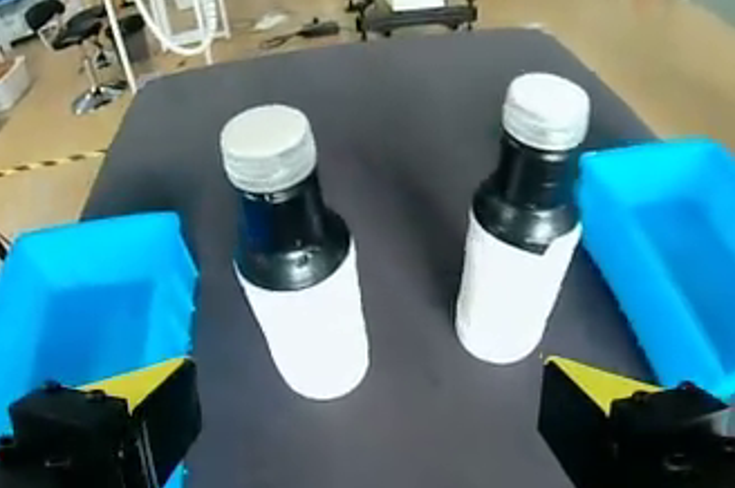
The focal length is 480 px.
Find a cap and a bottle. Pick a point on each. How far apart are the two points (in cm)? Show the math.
Cap: at (270, 148), depth ≈ 17.9 cm
Bottle: at (523, 227), depth ≈ 23.3 cm
Gap in the image plane ≈ 11.8 cm
Depth gap = 23.3 - 17.9 = 5.4 cm
Straight-line distance = √(gap in the image plane² + depth gap²) = √(11.8² + 5.4²) = 13.0 cm
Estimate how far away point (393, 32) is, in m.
2.49
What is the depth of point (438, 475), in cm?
25.9
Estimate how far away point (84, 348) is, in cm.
31.4
